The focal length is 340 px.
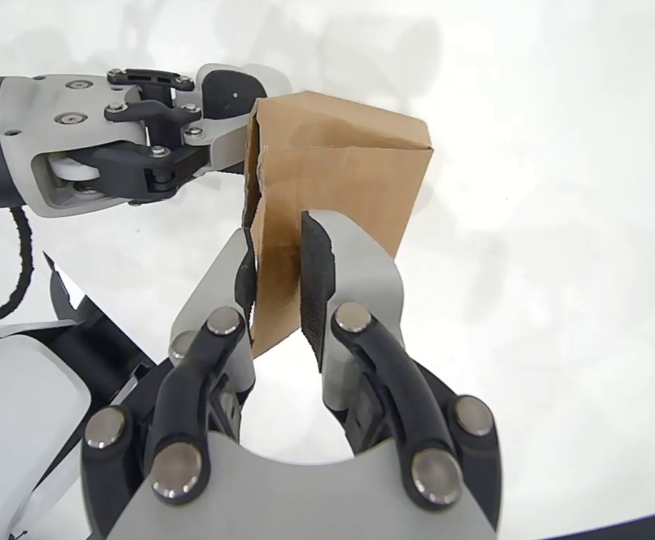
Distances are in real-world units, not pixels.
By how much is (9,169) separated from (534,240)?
0.903ft

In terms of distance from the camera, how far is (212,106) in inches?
6.41

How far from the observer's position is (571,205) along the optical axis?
0.21m

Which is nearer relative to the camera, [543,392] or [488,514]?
[488,514]

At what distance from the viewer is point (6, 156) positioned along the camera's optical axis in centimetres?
11.6

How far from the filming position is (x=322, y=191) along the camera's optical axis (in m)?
0.12

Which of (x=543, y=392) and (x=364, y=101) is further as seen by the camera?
(x=543, y=392)

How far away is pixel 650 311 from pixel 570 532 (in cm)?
27.0

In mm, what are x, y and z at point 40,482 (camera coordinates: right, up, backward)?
(-323, -241, -376)

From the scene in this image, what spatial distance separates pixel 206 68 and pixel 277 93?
2.47 inches

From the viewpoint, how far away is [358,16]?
0.18 meters

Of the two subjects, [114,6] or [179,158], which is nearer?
[179,158]

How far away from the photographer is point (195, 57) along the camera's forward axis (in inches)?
8.54

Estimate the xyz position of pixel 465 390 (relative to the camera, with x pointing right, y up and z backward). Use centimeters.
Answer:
(11.4, -10.1, -29.8)

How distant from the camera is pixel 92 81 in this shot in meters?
0.15

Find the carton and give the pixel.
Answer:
[337, 173]

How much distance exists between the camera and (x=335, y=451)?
0.39 metres

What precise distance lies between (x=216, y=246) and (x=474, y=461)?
10.30 inches
